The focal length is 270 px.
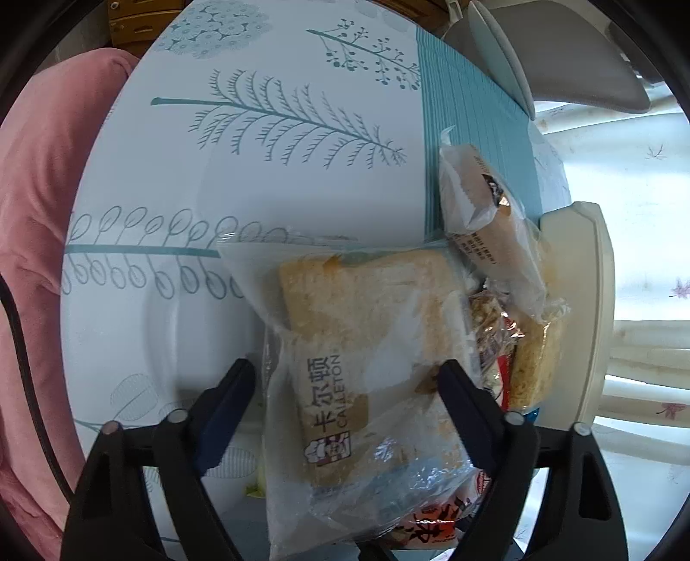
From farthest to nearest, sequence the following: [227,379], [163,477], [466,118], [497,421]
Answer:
[466,118]
[227,379]
[497,421]
[163,477]

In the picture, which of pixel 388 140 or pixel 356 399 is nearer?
pixel 356 399

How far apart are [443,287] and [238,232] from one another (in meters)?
0.103

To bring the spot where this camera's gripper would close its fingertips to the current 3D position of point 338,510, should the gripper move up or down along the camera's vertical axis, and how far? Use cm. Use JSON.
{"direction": "down", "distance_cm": 6.2}

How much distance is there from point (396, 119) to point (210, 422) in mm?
203

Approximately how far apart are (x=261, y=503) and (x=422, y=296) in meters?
0.152

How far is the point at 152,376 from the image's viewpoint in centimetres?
9.7

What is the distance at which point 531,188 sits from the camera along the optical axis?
0.260 meters

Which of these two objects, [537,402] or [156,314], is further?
[537,402]

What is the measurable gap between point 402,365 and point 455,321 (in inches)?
1.62

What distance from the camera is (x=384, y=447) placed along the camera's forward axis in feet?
0.315

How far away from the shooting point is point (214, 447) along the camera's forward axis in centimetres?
6.8

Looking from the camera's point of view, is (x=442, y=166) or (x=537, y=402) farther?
(x=537, y=402)

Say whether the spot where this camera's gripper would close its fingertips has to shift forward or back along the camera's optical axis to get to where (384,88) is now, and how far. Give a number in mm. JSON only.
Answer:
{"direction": "forward", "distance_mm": 24}

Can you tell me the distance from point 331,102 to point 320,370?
0.154m

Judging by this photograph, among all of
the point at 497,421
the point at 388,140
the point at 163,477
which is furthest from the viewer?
the point at 388,140

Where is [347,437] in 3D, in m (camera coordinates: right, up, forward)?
(0.002, -0.055, 0.091)

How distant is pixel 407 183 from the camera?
0.161 meters

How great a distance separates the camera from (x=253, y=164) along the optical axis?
0.118m

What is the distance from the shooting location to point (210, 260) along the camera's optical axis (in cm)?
11.1

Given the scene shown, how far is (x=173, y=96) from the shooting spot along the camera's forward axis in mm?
93

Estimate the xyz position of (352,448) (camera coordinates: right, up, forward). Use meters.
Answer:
(0.003, -0.061, 0.091)

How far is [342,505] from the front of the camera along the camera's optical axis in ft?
0.293

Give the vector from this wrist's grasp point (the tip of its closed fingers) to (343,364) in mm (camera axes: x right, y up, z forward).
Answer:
(0, 8, -35)

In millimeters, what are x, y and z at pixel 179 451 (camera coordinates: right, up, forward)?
(-45, -43, 53)

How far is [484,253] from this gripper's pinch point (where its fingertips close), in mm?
103

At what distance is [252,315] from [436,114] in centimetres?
21.1
